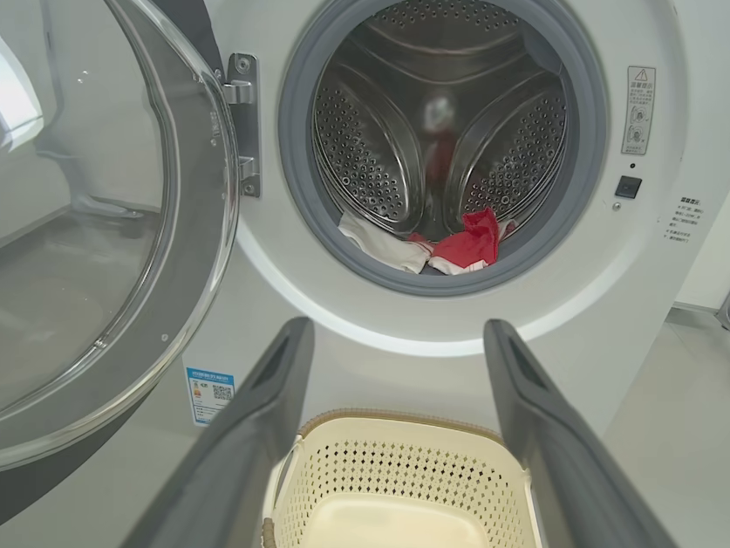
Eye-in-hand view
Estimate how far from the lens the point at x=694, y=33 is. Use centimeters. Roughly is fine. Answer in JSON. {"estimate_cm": 34}
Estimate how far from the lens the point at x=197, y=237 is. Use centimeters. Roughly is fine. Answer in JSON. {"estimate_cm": 34}
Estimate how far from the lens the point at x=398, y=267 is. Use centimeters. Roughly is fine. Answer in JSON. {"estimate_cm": 51}
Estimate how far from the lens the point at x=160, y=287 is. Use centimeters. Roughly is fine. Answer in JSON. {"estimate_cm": 35}
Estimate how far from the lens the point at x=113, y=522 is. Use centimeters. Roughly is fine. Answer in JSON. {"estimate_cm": 55}
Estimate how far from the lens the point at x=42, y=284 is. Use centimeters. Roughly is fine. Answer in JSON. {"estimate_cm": 29}
